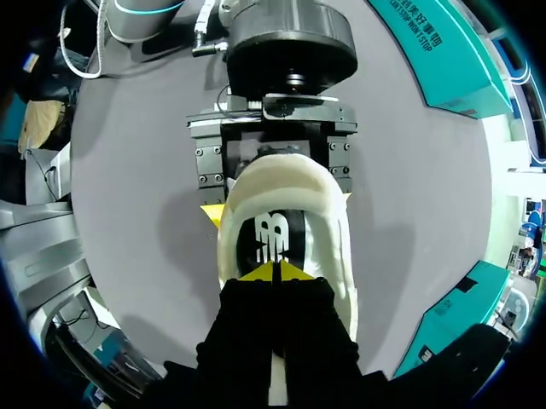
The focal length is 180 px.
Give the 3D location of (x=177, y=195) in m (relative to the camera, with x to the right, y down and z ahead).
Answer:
(-0.107, -0.001, 0.175)

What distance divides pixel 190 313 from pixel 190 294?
3.5 cm

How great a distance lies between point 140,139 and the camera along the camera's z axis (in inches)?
6.55

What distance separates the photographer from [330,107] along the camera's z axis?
0.394 ft

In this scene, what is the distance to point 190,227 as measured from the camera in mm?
178

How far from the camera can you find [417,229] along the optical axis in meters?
0.200

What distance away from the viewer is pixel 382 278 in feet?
0.657

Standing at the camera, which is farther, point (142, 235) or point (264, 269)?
point (142, 235)

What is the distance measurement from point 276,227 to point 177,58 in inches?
9.85

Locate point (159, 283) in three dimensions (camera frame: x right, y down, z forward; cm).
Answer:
(-15.2, 11.3, 17.9)

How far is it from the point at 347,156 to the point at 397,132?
11.7 centimetres

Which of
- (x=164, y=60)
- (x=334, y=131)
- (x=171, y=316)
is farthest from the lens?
(x=171, y=316)

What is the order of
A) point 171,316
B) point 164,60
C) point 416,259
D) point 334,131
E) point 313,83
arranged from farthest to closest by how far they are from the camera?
point 416,259
point 171,316
point 164,60
point 334,131
point 313,83

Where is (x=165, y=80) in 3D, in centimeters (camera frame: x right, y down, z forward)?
(-14.3, -14.9, 16.3)

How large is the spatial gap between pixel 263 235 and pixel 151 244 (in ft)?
0.491

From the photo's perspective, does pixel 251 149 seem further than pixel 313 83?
Yes

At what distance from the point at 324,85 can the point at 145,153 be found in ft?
0.656

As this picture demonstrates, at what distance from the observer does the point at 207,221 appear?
0.179m

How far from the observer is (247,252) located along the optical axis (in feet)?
0.437

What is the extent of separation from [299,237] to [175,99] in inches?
8.04

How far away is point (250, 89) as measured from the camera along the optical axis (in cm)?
10.1

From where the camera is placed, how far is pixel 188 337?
18.7 cm

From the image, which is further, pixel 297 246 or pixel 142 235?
pixel 142 235
